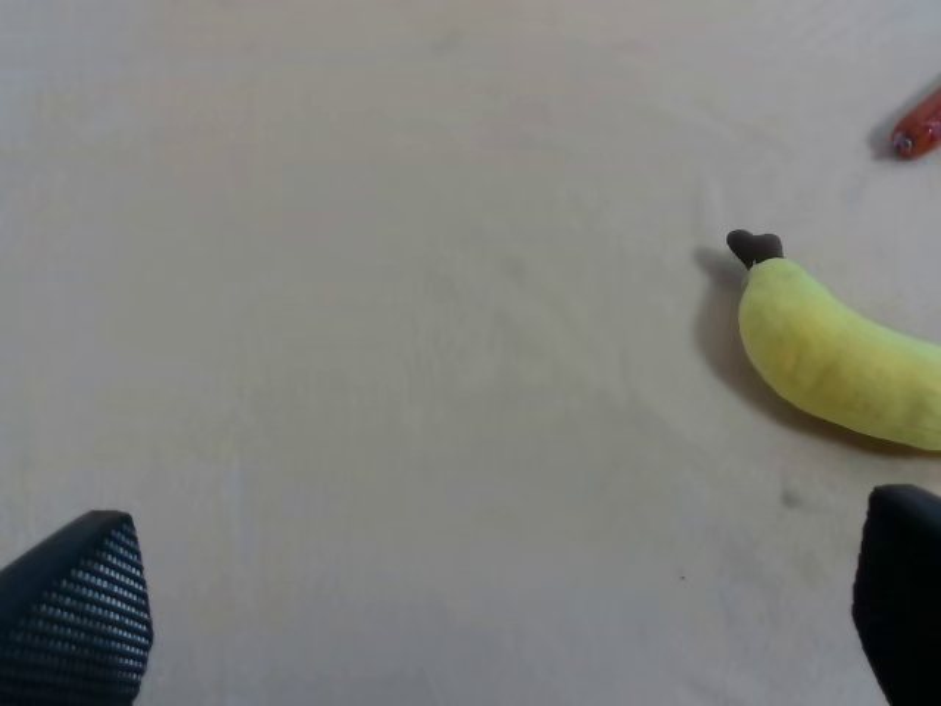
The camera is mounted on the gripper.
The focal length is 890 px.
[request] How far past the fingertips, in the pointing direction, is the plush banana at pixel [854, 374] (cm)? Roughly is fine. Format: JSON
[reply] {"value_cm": 25}
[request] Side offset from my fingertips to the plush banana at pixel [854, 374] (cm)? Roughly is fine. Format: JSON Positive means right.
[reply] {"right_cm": 16}
